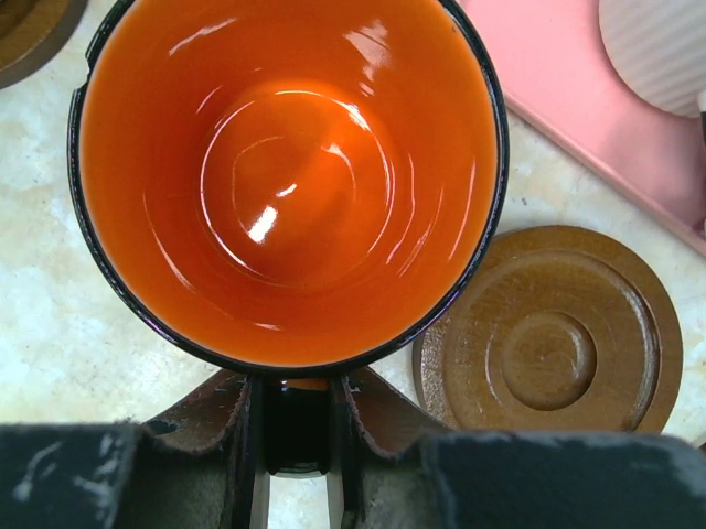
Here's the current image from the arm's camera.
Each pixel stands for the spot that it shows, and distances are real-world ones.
What is the Euclidean distance between the point at (172, 131) and the point at (39, 411)?
Answer:
13.4 cm
Work out how far the point at (463, 392) is from the point at (314, 244).
Answer:
9.5 cm
Please tell me the depth of the point at (172, 131) as seen from the camera.
Answer:
11.9 cm
Depth reading at the point at (463, 392)?
Answer:
19.4 cm
